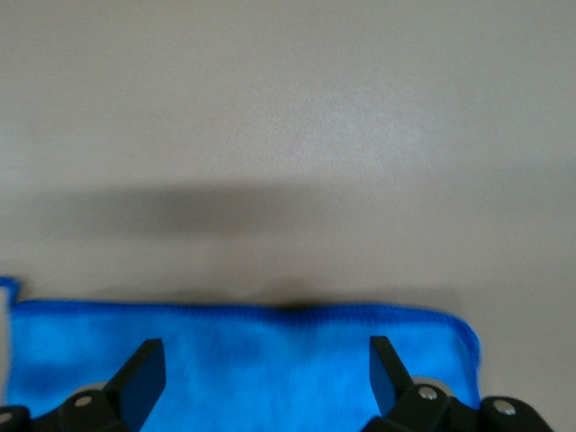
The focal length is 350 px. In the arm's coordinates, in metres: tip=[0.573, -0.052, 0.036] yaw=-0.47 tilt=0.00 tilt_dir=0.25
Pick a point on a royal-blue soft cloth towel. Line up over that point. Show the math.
Royal-blue soft cloth towel: at (250, 368)
Where the gripper would land: (270, 313)
Gap right in the image ~ -0.013 m
Gap up in the image ~ -0.032 m
Image right, in the arm's axes = (cos(yaw), sin(yaw)) = (cos(-0.47), sin(-0.47)) = (0.892, -0.453)
Image up, in the arm's axes = (-sin(yaw), cos(yaw)) = (0.453, 0.892)
Move = gap right * image right + gap up * image up = -0.013 * (0.892, -0.453) + (-0.032) * (0.453, 0.892) = (-0.026, -0.023) m
Goal = tip + move = (0.573, -0.052) + (-0.026, -0.023) = (0.547, -0.075) m
Length of the move = sqrt((-0.026)**2 + (-0.023)**2) = 0.035 m
Lined up before moving (within 0.02 m)? 0.035 >= 0.02, so no
